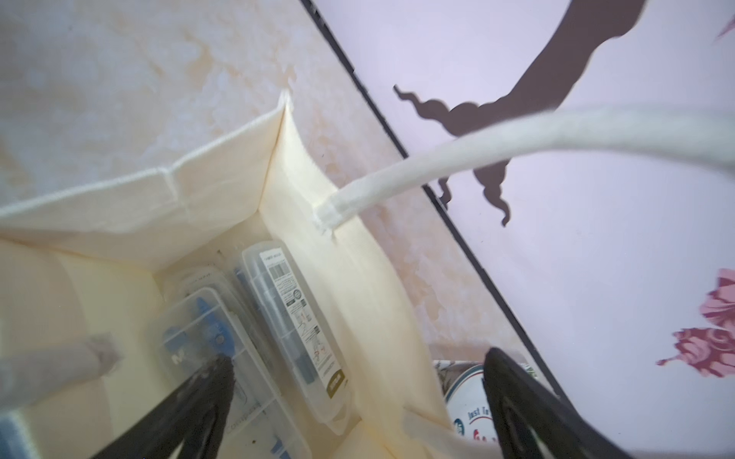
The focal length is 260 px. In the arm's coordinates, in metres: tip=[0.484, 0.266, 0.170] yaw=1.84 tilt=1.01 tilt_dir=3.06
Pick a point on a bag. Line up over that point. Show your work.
Bag: pixel (111, 228)
Spot straight below the gripper: (284, 360)
Offset right in the picture ≈ -0.097 m
Offset up in the picture ≈ 0.047 m
Picture right, in the arm's axes = (cos(yaw), sin(yaw)) = (cos(1.84), sin(1.84)) = (-0.266, 0.964)
Picture up, in the arm's axes = (-sin(yaw), cos(yaw)) = (-0.964, -0.266)
Move = offset right × picture right + offset up × picture up = -0.097 × (-0.266, 0.964) + 0.047 × (-0.964, -0.266) = (-0.020, -0.106) m
Target = tip + move = (0.484, 0.266) + (-0.020, -0.106) = (0.464, 0.160) m
Distance to move = √((-0.020)² + (-0.106)²) = 0.108 m
Already lined up (within 0.02 m)? 0.108 ≥ 0.02, so no
